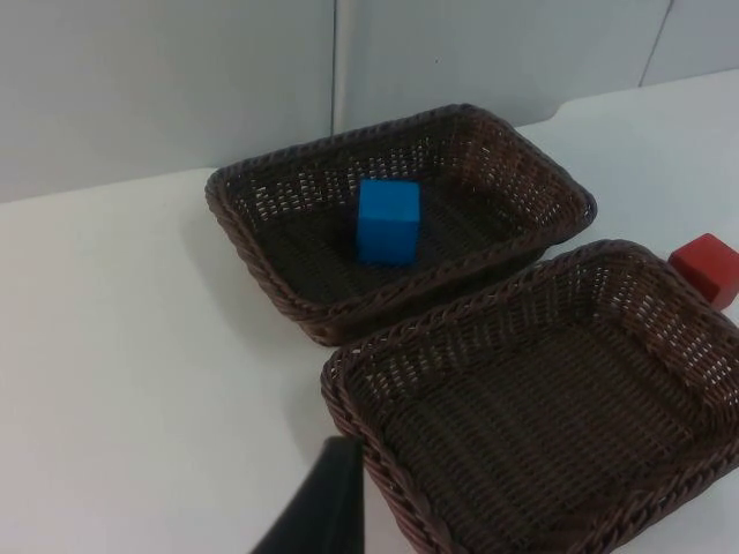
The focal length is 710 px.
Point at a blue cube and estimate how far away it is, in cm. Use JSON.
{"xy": [388, 202], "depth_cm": 57.0}
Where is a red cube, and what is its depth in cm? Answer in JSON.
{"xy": [707, 262], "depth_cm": 58.5}
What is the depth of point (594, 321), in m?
0.577
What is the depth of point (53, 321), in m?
0.550
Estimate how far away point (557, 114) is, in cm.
82.0
